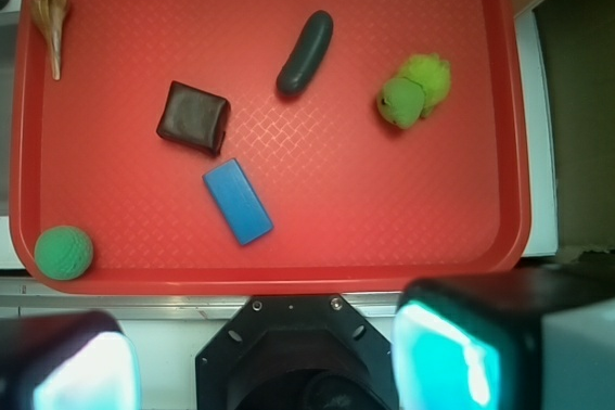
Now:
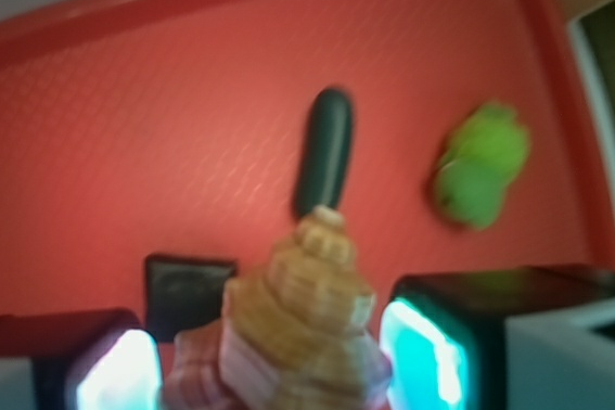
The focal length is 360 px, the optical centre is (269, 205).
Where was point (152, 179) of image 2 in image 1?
[190, 46]
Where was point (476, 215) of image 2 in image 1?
[400, 115]
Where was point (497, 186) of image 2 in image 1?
[419, 98]
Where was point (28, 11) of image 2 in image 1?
out of view
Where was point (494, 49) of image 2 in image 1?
[450, 24]
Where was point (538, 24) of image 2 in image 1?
[489, 15]
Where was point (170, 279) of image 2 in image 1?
[184, 101]
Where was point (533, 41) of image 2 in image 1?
[483, 27]
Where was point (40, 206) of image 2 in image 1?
[114, 45]
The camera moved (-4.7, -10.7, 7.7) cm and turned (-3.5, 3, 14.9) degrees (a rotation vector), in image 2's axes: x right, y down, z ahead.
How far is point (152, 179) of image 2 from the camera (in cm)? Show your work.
Same point in image 1: (190, 46)
Lens distortion: small
With the camera's turn undone = (190, 46) rotated by (3.5, -3, -14.9) degrees = (125, 46)
Parallax in y = 46 - 179 = -133 px
Pixels from centre = 46 - 205 = -159 px
Depth = (focal length * move down - pixels from centre * move ahead) / parallax = (360 * (-10.7) - (-159) * 7.7) / (-133) = (-3852 - (-1224.3)) / (-133) = -2627.7 / (-133) = 19.8 cm
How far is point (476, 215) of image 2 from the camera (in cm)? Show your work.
Same point in image 1: (400, 115)
Lens distortion: small
With the camera's turn undone = (400, 115) rotated by (3.5, -3, -14.9) degrees = (351, 64)
Parallax in y = 64 - 215 = -151 px
Pixels from centre = 64 - 205 = -141 px
Depth = (focal length * move down - pixels from centre * move ahead) / parallax = (360 * (-10.7) - (-141) * 7.7) / (-151) = (-3852 - (-1085.7)) / (-151) = -2766.3 / (-151) = 18.3 cm
